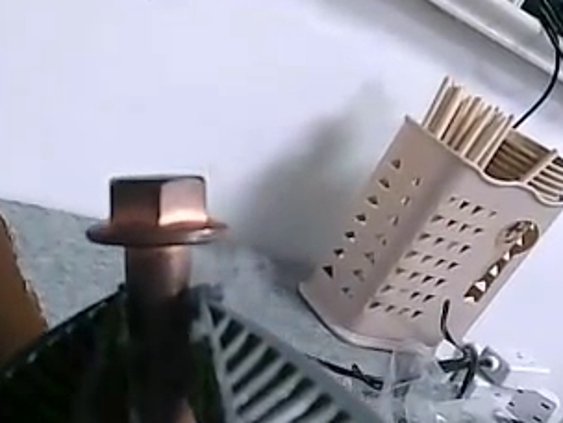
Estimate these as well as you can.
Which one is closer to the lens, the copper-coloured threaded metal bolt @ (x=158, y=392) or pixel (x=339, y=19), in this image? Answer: The copper-coloured threaded metal bolt @ (x=158, y=392).
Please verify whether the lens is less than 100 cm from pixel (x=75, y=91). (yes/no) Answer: Yes.
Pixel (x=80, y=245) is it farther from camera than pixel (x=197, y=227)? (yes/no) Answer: Yes.
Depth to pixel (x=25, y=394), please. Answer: 10.4 cm.
